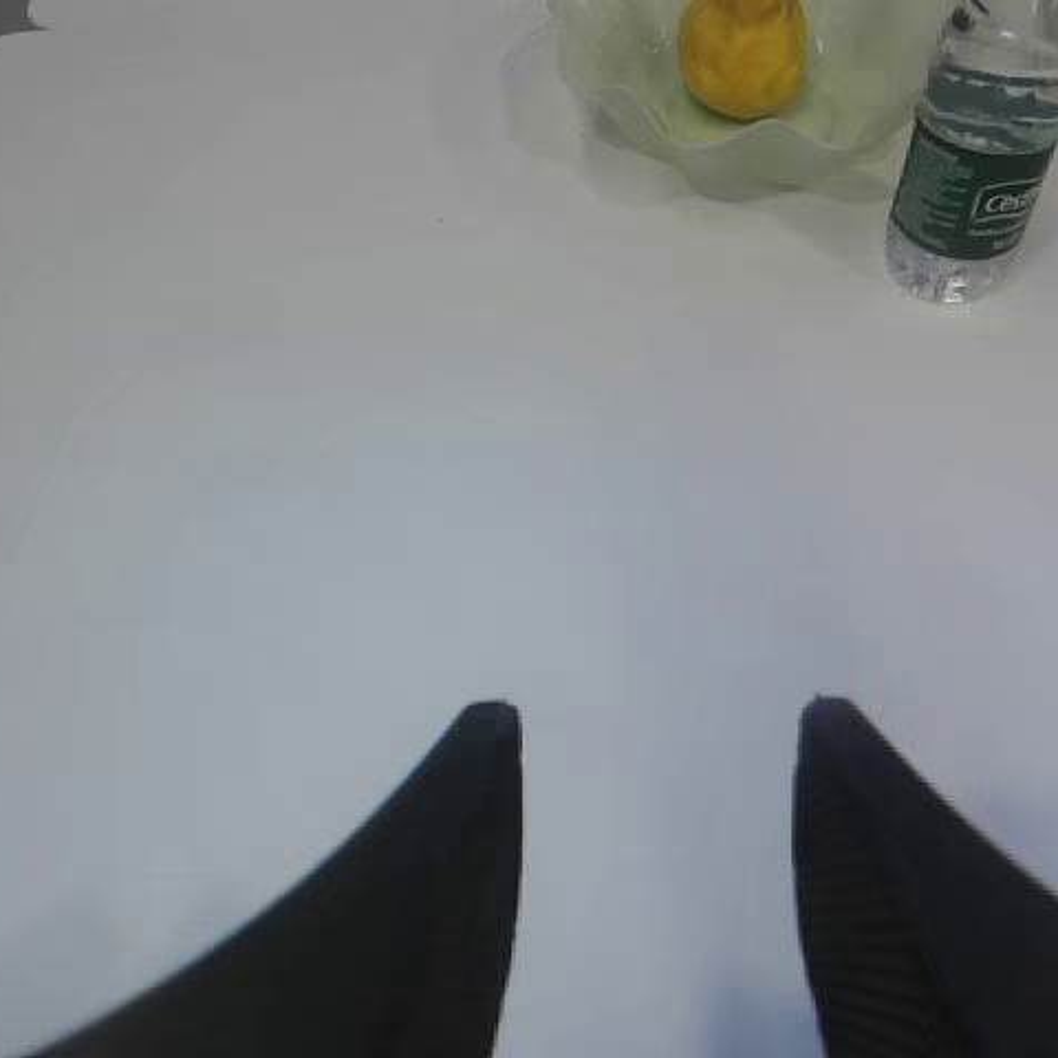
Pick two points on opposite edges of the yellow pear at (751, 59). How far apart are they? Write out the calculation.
True size ≈ 6.3 cm
Endpoints: (682, 59), (805, 59)
Size in pixels = 805 − 682 = 123 px
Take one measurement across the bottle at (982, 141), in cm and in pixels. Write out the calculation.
True size ≈ 5.5 cm
Endpoints: (918, 120), (1047, 163)
Size in pixels = √((1047 − 918)² + (163 − 120)²) = 136 px
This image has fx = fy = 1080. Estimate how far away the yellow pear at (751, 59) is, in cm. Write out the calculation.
Depth = focal length × true size ÷ size in pixels = 1080 × 6.3 ÷ 123 = 55.3 cm
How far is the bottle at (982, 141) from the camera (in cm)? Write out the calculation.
Depth = focal length × true size ÷ size in pixels = 1080 × 5.5 ÷ 136 = 43.7 cm
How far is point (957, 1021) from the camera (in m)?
0.065
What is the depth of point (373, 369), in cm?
46.4
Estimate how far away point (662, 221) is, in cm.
53.3
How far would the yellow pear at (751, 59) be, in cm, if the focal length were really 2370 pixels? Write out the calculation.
Depth = focal length × true size ÷ size in pixels = 2370 × 6.3 ÷ 123 = 121.4 cm
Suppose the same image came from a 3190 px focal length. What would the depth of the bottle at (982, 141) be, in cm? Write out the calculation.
Depth = focal length × true size ÷ size in pixels = 3190 × 5.5 ÷ 136 = 129.0 cm
